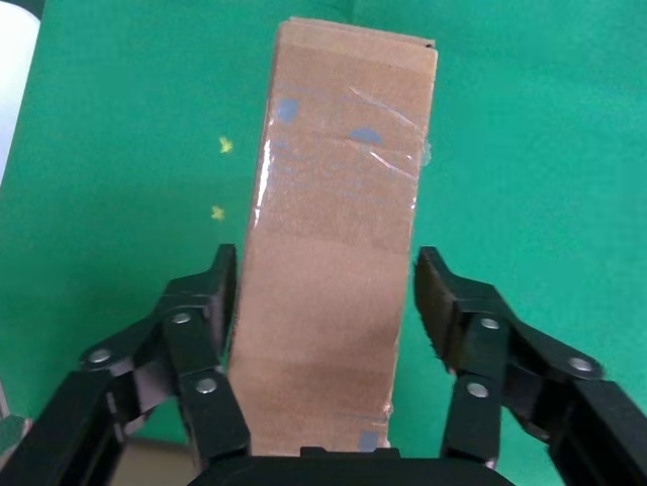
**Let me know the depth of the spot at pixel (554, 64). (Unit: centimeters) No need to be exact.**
40 centimeters

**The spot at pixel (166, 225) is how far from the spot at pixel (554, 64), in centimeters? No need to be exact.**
37 centimeters

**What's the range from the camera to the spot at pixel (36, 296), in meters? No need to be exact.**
0.34 meters

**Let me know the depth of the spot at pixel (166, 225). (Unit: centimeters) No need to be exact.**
35 centimeters

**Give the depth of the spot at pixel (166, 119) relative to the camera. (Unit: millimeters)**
363 millimeters

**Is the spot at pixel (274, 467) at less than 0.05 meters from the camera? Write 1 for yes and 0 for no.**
0

